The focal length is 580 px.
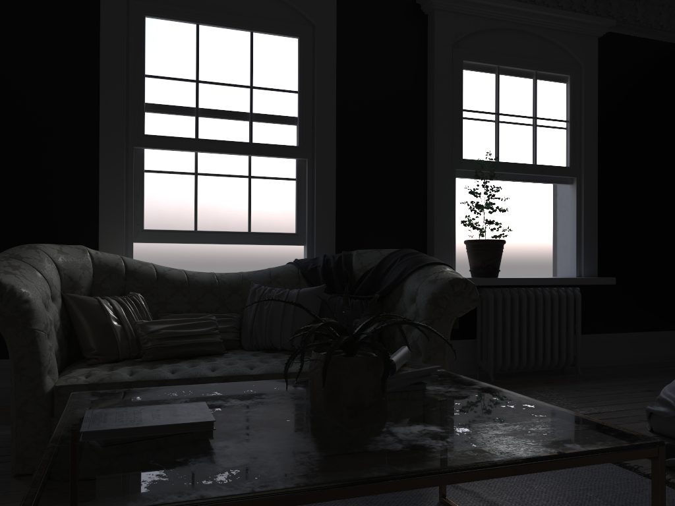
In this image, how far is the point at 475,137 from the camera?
5.43 m

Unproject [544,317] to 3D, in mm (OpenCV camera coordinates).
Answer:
(1902, 483, 5363)

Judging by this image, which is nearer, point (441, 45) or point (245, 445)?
point (245, 445)

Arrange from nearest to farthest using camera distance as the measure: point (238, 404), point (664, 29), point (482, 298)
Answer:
point (238, 404), point (482, 298), point (664, 29)

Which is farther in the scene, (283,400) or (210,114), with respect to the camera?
(210,114)

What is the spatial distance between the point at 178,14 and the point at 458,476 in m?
4.30

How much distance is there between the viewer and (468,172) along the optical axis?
17.8ft

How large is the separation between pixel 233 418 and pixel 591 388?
13.3 ft

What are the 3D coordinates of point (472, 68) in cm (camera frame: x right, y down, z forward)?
(125, -182, 542)

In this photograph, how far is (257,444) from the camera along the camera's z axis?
1.42 m

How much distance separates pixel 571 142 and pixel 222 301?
3.84 meters

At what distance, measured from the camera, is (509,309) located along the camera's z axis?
518 cm

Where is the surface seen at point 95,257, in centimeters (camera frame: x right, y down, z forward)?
(-155, -4, 375)

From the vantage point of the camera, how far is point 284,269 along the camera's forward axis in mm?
4302

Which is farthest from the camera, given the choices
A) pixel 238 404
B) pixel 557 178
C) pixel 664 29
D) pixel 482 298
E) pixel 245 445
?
pixel 664 29

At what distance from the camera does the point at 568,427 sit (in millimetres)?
1574

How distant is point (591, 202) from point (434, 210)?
176 centimetres

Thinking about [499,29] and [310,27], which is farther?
[499,29]

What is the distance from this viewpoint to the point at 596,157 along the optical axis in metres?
5.83

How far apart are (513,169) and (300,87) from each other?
7.11 feet

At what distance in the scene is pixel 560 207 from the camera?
6123mm

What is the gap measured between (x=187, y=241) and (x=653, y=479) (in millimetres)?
3753

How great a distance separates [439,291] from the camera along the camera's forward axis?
3513 mm
